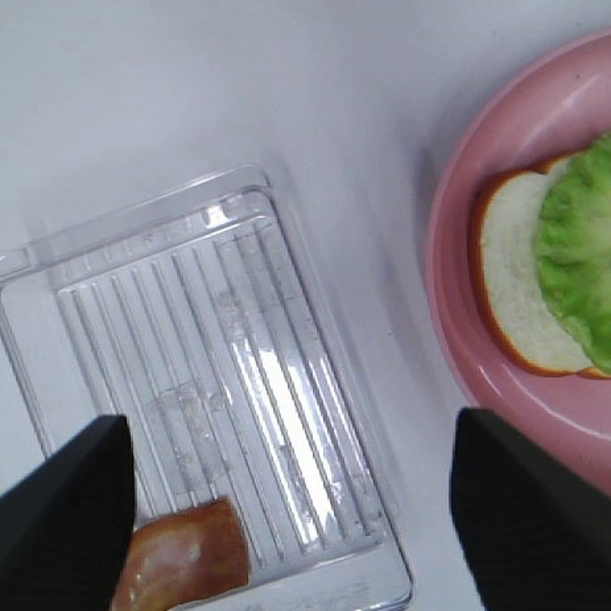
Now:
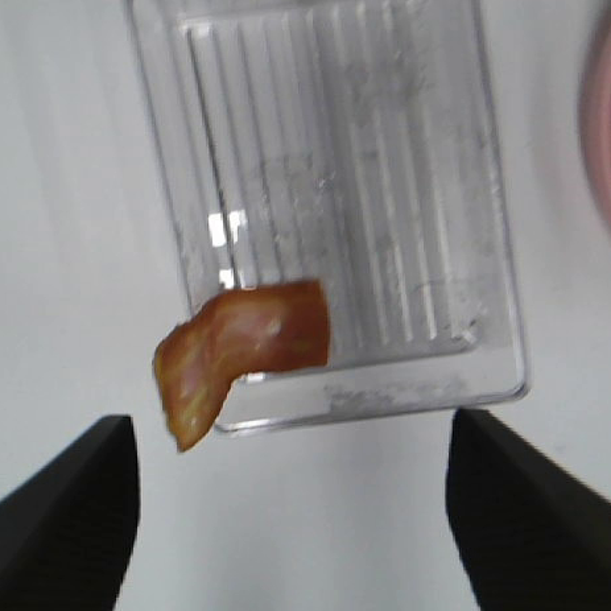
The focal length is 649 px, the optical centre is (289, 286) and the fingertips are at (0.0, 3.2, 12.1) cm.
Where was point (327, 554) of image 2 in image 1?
out of view
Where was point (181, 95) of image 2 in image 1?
[76, 348]
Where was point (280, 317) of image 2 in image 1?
[198, 541]
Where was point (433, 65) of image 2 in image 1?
[288, 280]
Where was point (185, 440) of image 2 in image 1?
out of view
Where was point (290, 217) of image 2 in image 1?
[190, 440]
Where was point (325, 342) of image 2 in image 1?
[243, 560]
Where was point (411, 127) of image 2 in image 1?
[281, 338]
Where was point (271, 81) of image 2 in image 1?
[150, 320]
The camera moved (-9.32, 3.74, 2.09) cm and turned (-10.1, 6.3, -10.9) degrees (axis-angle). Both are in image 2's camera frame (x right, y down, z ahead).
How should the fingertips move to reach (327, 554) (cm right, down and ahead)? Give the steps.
Match in image 1: out of view, so can't triangulate
Depth by eye ≈ 32.7 cm
Right of the camera = (x − centre x) × depth ÷ focal length = (327 − 289) × 32.7 ÷ 649 = 1.9 cm
Down from the camera = (y − centre y) × depth ÷ focal length = (554 − 286) × 32.7 ÷ 649 = 13.5 cm
From the fingertips = (right, down, depth) − fingertips = (1.9, 13.5, 32.7) − (0.0, 3.2, 12.1) = (1.9, 10.3, 20.6) cm
Between the fingers? no
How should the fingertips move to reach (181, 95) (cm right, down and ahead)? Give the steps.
Match in image 1: (76, 348)
Lens distortion: small
With the camera's turn undone = (76, 348) rotated by (10.1, -6.3, 10.9) degrees = (-5, 184)
Disparity in x = -5 − 181 = -186 px
Pixels from centre = -5 − 289 = -294 px
Depth = (focal length × move right − pixels from centre × move ahead) ÷ disparity = (649 × (-9.32) − (-294) × 2.09) ÷ (-186) = (-6048.68 − (-614.46)) ÷ (-186) = -5434.22 ÷ (-186) = 29.2 cm
Right of the camera = (x − centre x) × depth ÷ focal length = (181 − 289) × 29.2 ÷ 649 = -4.9 cm
Down from the camera = (y − centre y) × depth ÷ focal length = (95 − 286) × 29.2 ÷ 649 = -8.6 cm
From the fingertips = (right, down, depth) − fingertips = (-4.9, -8.6, 29.2) − (0.0, 3.2, 12.1) = (-4.9, -11.8, 17.1) cm
Between the fingers? no
